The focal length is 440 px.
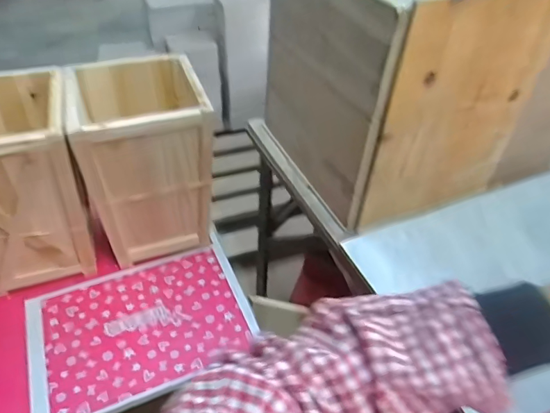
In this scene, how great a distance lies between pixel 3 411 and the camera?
0.760 m

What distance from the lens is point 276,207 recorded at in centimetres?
115.0

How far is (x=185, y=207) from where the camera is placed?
93.0cm

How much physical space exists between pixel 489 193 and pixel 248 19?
1.198 m

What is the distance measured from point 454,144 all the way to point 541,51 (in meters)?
0.174

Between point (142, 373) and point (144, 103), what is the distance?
21.44 inches

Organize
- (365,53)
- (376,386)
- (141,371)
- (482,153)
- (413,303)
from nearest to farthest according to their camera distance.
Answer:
1. (376,386)
2. (413,303)
3. (365,53)
4. (482,153)
5. (141,371)

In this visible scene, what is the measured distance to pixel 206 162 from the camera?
0.858 metres

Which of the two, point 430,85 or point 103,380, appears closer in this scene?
point 430,85

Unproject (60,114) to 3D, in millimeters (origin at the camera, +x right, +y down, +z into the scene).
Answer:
(-360, -156, 732)

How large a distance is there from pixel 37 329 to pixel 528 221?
93.6cm

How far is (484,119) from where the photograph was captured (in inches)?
26.96

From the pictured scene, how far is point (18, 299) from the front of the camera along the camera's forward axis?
36.05 inches

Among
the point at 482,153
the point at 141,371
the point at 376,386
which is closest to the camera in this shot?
the point at 376,386

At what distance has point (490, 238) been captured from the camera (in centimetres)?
74.4

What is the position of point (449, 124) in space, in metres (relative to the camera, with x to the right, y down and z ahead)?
(0.261, -0.123, 0.655)

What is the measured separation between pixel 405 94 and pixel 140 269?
0.691m

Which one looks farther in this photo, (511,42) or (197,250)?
(197,250)

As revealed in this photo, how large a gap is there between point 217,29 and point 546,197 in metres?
1.412

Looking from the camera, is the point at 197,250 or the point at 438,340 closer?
the point at 438,340

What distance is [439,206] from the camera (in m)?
0.762

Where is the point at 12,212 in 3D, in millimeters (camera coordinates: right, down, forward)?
(-465, 9, 780)

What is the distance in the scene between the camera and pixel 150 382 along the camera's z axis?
812mm
